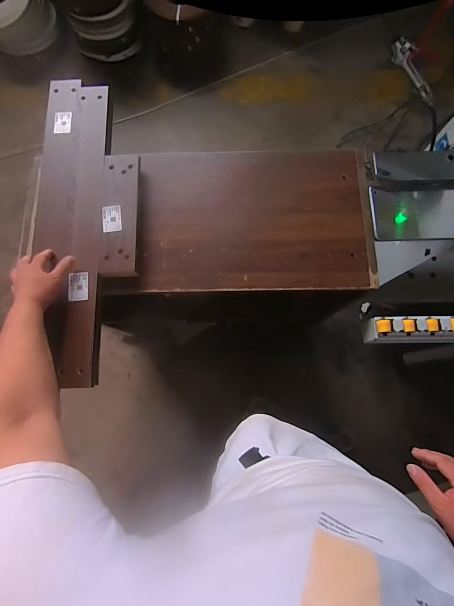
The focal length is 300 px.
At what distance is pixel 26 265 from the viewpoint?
603 mm

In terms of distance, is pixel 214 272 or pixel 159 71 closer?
pixel 214 272

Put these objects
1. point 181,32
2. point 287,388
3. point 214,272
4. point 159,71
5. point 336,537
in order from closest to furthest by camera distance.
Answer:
point 336,537 → point 214,272 → point 287,388 → point 181,32 → point 159,71

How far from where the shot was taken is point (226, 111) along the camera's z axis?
166.0 centimetres

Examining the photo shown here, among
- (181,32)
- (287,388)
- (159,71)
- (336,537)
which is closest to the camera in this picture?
(336,537)

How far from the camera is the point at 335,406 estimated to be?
1.254 meters

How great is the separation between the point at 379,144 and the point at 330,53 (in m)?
0.523

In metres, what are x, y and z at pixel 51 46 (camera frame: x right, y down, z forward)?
(-1.026, -1.495, 1.744)

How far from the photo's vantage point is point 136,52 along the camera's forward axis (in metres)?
1.750

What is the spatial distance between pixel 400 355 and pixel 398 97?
1.341m

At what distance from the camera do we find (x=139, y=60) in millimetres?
1764

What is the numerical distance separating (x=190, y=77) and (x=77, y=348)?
5.652 feet

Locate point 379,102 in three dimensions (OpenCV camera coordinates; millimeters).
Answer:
(794, -1041, 1555)

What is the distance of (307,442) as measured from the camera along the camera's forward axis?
0.570 meters

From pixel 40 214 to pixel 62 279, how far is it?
0.187 meters

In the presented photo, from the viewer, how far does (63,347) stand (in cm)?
59.3

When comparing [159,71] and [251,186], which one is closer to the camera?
[251,186]

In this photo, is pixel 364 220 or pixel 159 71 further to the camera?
pixel 159 71

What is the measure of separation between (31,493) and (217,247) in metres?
0.520

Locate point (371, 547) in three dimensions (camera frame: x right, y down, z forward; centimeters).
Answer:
(12.1, 20.4, 25.0)

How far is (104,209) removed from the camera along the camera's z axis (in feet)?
2.134

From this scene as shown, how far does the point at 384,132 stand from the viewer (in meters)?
1.523

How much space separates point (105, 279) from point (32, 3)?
198.7 centimetres
